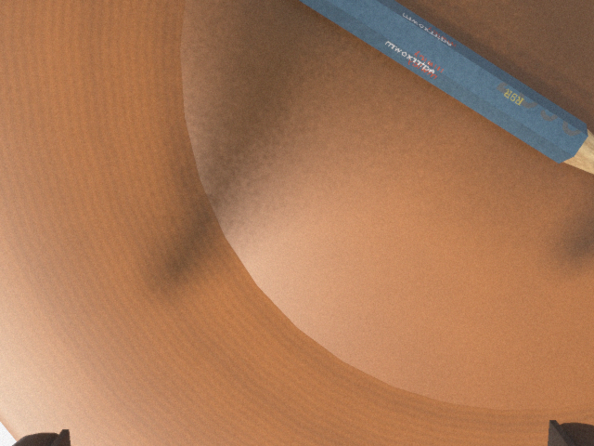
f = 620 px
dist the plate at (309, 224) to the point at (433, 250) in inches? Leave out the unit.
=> 1
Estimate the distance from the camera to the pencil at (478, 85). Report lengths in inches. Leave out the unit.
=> 4
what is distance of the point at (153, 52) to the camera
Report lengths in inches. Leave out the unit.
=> 5
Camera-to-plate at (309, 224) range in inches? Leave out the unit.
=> 5
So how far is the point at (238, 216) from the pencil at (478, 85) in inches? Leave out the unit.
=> 2
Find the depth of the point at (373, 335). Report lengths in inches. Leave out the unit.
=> 5
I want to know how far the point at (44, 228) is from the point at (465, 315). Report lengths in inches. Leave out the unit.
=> 3
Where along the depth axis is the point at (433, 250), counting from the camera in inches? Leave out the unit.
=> 5
